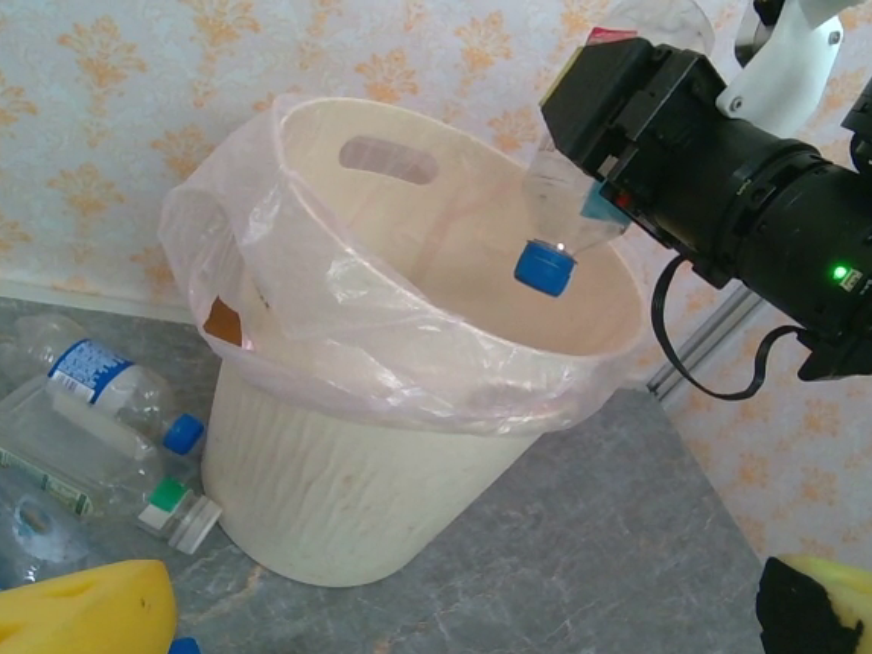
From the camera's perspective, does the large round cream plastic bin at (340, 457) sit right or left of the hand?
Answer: left
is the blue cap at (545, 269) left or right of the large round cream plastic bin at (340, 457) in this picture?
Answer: right
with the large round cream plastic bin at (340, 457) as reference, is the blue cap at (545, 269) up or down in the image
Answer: up
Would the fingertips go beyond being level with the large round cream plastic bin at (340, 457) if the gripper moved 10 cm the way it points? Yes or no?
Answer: No
